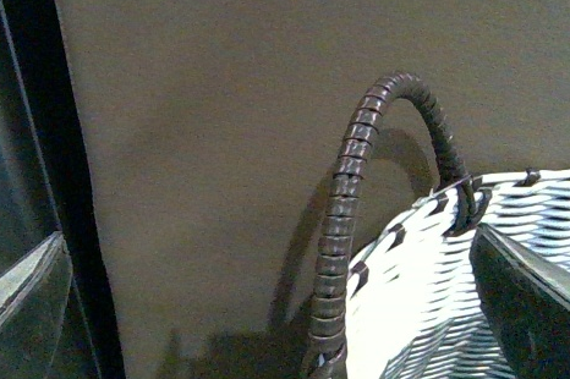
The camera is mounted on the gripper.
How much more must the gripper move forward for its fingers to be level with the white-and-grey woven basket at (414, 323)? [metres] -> Something like 0.121 m.
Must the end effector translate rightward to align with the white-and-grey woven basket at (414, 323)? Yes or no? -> Yes.
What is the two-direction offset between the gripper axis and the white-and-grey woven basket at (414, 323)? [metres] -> Go 0.110 m to the right and 0.178 m down.
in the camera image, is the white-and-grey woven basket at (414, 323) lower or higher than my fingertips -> In the camera image, the white-and-grey woven basket at (414, 323) appears lower than the fingertips.
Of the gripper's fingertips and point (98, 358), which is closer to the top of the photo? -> The gripper's fingertips are closer to the top edge than point (98, 358).
